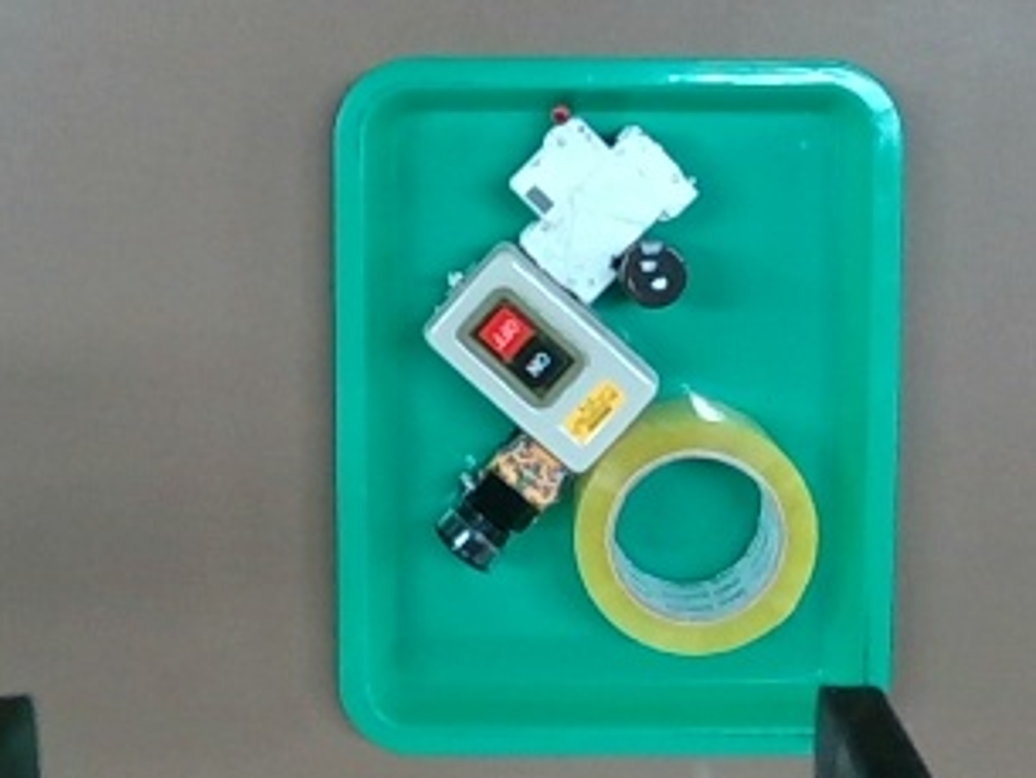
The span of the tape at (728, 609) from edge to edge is 11 centimeters.
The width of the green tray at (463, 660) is 26 centimeters.
